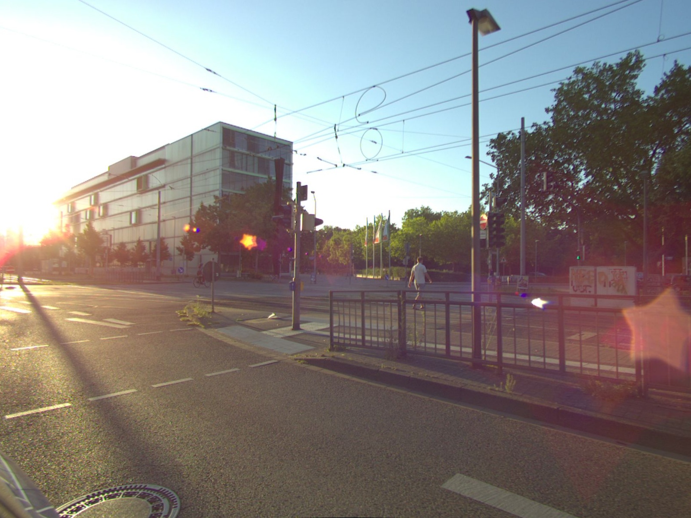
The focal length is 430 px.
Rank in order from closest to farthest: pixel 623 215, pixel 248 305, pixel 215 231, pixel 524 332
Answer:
pixel 524 332
pixel 248 305
pixel 623 215
pixel 215 231

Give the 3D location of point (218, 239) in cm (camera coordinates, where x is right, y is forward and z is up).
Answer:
(-1778, 6078, 269)

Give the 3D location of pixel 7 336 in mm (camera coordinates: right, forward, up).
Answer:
(-6828, 8800, -1523)

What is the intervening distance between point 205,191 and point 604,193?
66.1 metres

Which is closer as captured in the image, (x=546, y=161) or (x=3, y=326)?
(x=3, y=326)

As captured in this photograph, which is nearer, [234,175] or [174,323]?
[174,323]

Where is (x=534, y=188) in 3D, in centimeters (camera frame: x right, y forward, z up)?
(1530, 3454, 553)

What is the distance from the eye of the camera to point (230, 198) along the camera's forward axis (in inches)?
2755

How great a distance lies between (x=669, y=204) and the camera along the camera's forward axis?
2192cm

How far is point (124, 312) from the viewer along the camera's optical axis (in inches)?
516

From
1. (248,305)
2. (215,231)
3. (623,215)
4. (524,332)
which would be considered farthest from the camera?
(215,231)

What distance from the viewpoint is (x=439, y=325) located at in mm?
9667

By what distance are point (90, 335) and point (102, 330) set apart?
2.60 ft

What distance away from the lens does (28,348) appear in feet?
24.9

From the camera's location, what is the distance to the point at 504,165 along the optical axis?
36586 mm

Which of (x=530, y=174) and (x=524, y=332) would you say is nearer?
(x=524, y=332)

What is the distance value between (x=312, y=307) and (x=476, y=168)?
10047 mm

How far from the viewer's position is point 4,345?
779 cm

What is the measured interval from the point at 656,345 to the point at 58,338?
36.0 feet

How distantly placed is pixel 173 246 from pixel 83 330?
229 feet

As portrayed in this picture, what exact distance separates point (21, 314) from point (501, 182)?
33.6 m

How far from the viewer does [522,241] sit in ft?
95.4

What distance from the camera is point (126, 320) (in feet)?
38.2
